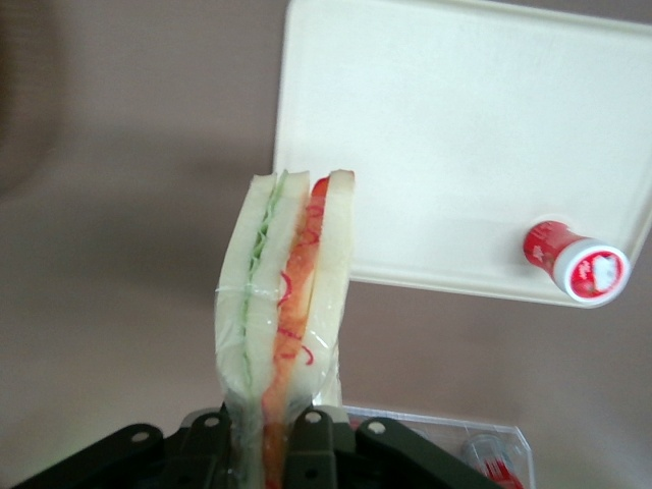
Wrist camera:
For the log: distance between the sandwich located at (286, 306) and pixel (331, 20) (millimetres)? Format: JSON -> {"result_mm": 300}
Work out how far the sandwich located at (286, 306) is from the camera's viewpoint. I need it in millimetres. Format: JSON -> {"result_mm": 133}
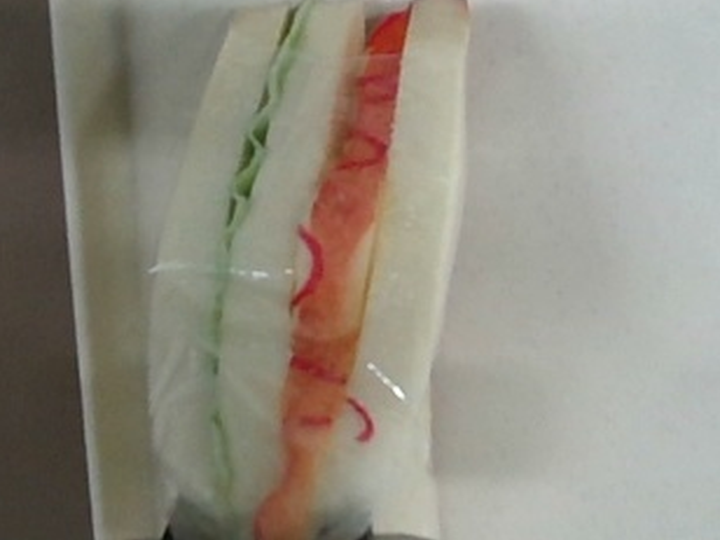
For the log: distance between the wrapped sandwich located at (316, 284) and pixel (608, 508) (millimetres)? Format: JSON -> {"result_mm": 126}
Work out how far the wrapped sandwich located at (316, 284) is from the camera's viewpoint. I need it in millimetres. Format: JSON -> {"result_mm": 132}
